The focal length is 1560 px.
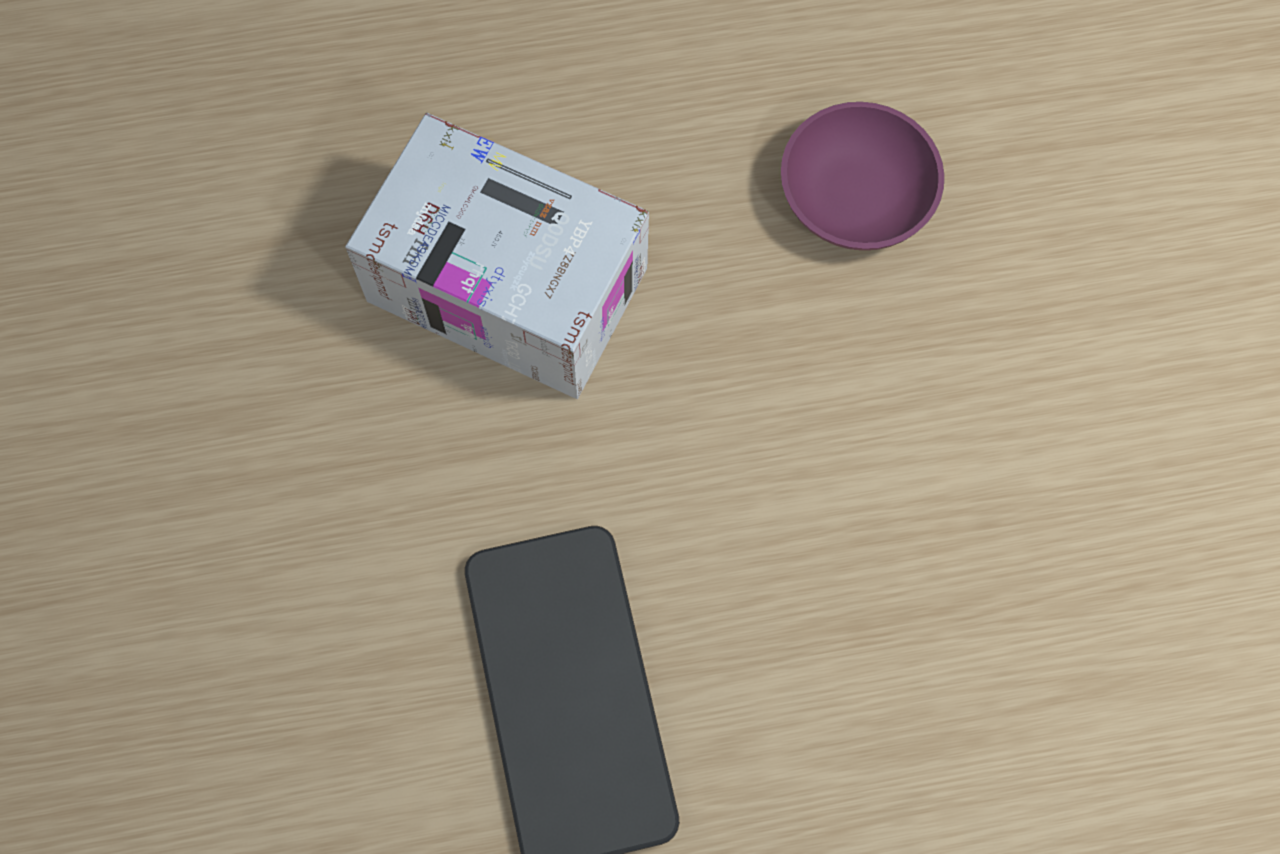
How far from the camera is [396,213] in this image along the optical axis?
725 millimetres

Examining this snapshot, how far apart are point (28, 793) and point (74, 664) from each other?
0.060 metres

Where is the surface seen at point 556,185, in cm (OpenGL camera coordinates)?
(-3.9, 11.3, -73.0)

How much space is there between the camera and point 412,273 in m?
0.715

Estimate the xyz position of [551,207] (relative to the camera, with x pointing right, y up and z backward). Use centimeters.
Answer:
(-4.1, 10.2, -72.6)

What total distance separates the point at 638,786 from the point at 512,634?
0.090m

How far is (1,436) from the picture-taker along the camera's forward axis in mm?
758

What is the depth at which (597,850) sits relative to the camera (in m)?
0.691

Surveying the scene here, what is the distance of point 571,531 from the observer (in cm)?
73.8

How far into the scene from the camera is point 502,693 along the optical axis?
0.712m

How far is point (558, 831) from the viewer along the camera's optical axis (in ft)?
2.275

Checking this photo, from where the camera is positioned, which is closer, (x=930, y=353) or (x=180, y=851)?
(x=180, y=851)

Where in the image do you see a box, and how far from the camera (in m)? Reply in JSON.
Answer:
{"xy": [500, 254], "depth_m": 0.719}

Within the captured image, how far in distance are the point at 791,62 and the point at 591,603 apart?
1.019ft

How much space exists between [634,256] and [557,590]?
162 mm

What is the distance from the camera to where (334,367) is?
0.771m

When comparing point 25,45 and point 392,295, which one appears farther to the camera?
point 25,45

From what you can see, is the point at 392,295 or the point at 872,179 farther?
the point at 872,179
